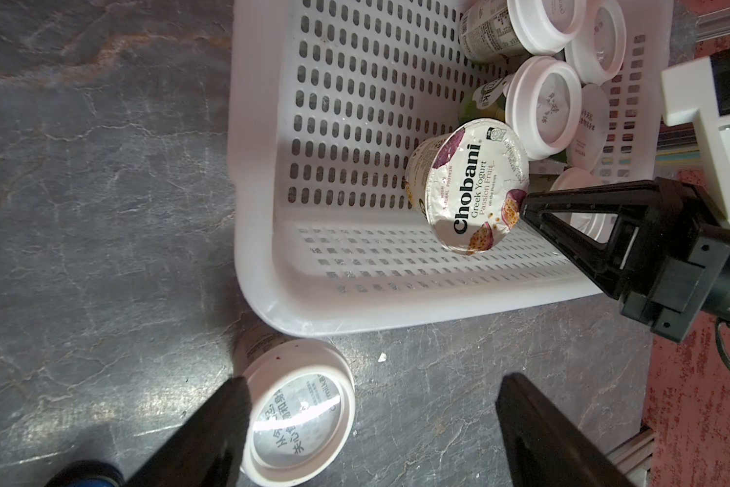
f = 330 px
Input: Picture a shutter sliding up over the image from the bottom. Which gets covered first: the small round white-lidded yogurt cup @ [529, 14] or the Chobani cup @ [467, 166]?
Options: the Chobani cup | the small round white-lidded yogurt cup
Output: the Chobani cup
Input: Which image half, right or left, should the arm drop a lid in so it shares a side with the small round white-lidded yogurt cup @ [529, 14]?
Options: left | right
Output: right
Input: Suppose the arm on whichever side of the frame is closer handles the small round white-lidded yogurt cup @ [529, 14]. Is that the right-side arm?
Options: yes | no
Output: yes
